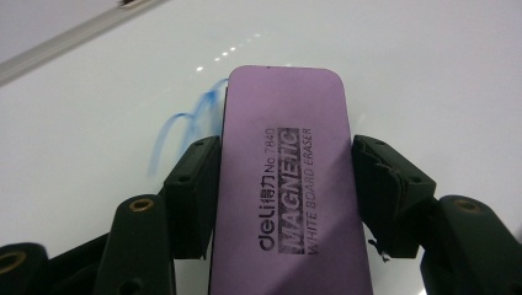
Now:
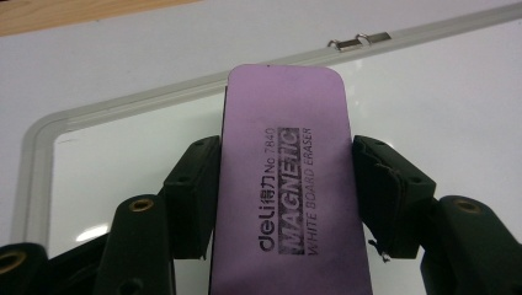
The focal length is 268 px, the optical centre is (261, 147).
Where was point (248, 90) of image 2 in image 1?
moved
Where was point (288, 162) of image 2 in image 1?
moved
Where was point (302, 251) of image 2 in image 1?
moved
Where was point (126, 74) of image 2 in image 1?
out of view
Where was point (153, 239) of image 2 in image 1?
on the gripper
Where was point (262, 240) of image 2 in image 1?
moved
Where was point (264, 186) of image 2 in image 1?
moved
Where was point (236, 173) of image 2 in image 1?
moved
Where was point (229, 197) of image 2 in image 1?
moved
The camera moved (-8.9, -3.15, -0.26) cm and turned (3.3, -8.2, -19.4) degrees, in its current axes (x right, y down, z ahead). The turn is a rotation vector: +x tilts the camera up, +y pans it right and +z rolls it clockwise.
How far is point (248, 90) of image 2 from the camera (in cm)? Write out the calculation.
In image 1: it moved, so can't triangulate
Depth by eye ≈ 10.1 cm
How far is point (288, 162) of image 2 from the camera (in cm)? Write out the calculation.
In image 1: it moved, so can't triangulate
Depth by eye ≈ 8.8 cm
